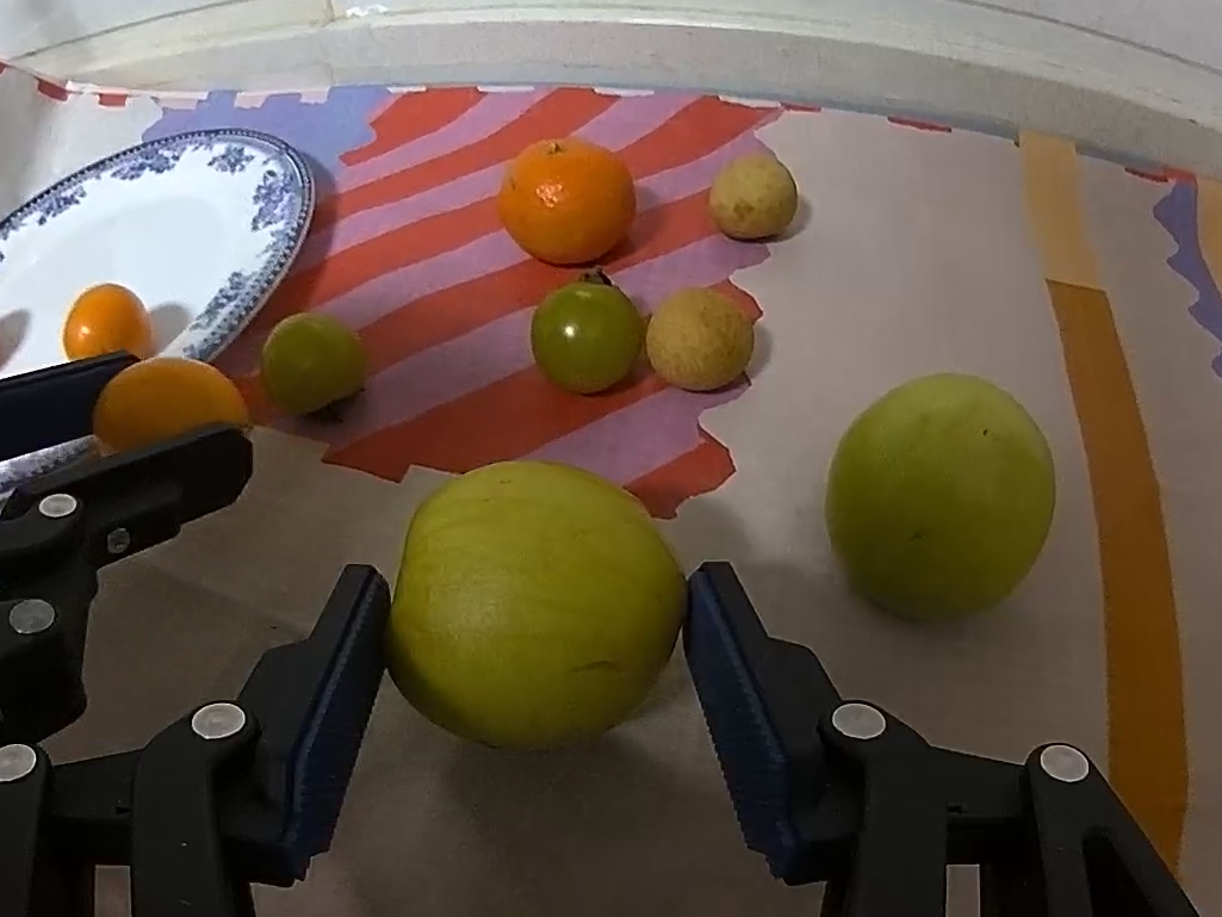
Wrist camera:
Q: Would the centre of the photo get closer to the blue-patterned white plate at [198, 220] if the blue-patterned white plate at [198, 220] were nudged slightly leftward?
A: no
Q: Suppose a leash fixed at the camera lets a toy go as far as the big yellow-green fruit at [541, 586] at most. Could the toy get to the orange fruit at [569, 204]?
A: no
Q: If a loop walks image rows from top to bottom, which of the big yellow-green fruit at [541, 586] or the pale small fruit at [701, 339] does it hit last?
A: the big yellow-green fruit
